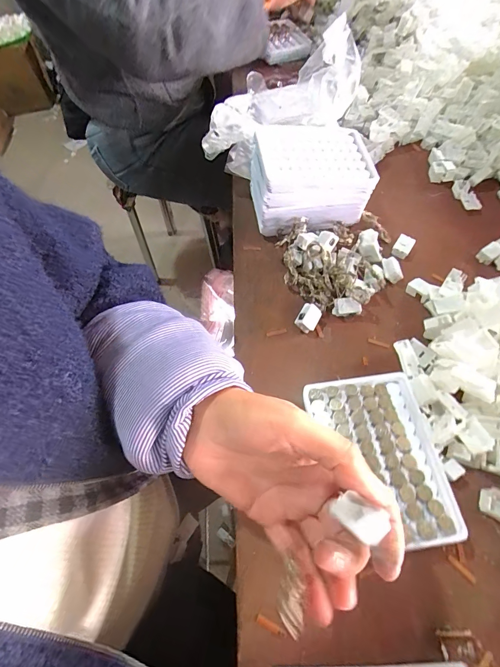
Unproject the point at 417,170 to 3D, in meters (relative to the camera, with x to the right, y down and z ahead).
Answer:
(0.254, -0.247, 0.497)

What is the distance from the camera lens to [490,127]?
500 mm

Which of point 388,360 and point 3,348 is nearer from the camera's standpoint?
point 3,348

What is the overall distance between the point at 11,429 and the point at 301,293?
29.3cm

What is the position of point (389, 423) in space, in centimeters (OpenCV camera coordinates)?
(11.8, 7.7, 27.9)

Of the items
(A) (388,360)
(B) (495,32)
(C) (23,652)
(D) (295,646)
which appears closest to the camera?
(C) (23,652)

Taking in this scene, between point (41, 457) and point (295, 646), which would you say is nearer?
point (41, 457)

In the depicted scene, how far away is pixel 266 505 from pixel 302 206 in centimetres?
32.2

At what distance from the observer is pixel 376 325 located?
1.175 ft

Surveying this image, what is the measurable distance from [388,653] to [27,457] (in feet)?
0.882

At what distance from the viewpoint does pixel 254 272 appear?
399 mm

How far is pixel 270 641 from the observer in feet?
0.758

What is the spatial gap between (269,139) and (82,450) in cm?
38.5

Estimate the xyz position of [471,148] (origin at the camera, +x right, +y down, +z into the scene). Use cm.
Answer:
(33.2, -27.7, 49.1)

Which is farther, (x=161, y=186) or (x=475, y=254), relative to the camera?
(x=161, y=186)

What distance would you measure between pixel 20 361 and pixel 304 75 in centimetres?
54.7

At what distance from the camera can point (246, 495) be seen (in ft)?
0.735

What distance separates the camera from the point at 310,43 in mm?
691

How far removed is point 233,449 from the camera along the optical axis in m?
0.207

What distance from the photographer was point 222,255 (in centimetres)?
120.1

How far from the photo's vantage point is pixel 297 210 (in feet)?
1.291

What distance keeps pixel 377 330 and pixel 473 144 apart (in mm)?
368

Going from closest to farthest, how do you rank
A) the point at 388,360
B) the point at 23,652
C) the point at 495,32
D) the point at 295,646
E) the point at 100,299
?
the point at 23,652
the point at 295,646
the point at 100,299
the point at 388,360
the point at 495,32
